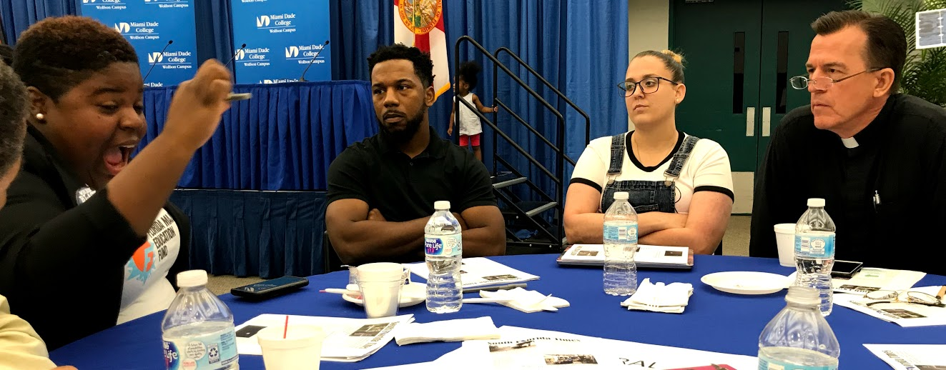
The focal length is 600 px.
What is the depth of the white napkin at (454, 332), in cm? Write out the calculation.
Opposite edges: (395, 334), (497, 327)
Actual size ≈ 18.7 cm
Size in the image = sqrt((497 - 395)^2 + (334 - 327)^2) = 102 px
Distance = focal length * actual size / size in the image = 600 * 18.7 / 102 = 110.0 cm
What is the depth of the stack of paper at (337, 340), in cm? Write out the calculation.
Opposite edges: (236, 337), (393, 337)
Actual size ≈ 29.2 cm
Size in the image = 393 - 236 = 157 px
Distance = focal length * actual size / size in the image = 600 * 29.2 / 157 = 111.6 cm
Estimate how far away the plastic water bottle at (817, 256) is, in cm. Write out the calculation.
Opposite edges: (824, 199), (819, 308)
Actual size ≈ 24.9 cm
Size in the image = sqrt((824 - 819)^2 + (308 - 199)^2) = 109 px
Distance = focal length * actual size / size in the image = 600 * 24.9 / 109 = 137.1 cm
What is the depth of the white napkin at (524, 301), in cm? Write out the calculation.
Opposite edges: (479, 292), (567, 306)
Actual size ≈ 19.1 cm
Size in the image = sqrt((567 - 479)^2 + (306 - 292)^2) = 89 px
Distance = focal length * actual size / size in the image = 600 * 19.1 / 89 = 128.8 cm
